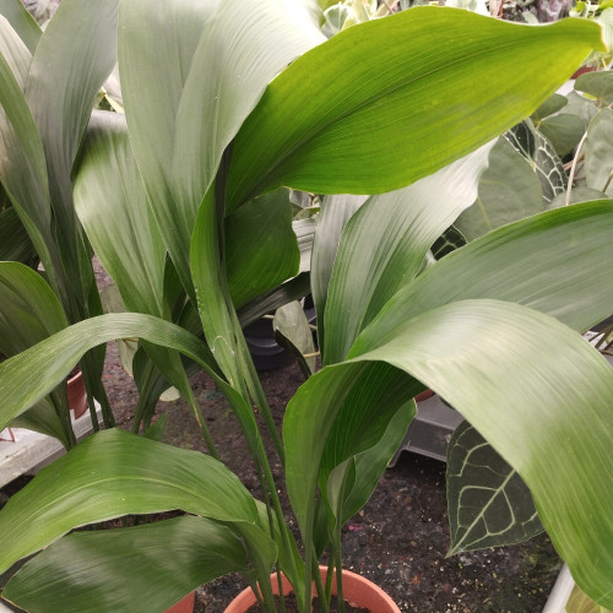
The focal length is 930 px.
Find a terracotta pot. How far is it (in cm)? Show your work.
Position in the image: (77, 395)
Endpoints: (76, 374), (77, 418)
Span in the image = sqrt((77 - 76)^2 + (418 - 374)^2) = 44 px
Real span: about 6.4 cm
Depth = focal length * real span / span in the image = 930 * 6.4 / 44 = 135.3 cm
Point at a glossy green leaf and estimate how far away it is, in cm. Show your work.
Position in the image: (401, 98)
Endpoints: (232, 161), (596, 28)
Span in the image = sqrt((596 - 232)^2 + (161 - 28)^2) = 388 px
Real span: about 28.1 cm
Depth = focal length * real span / span in the image = 930 * 28.1 / 388 = 67.4 cm
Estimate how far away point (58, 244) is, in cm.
95.5
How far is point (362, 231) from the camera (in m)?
0.841
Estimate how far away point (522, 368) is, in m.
0.581
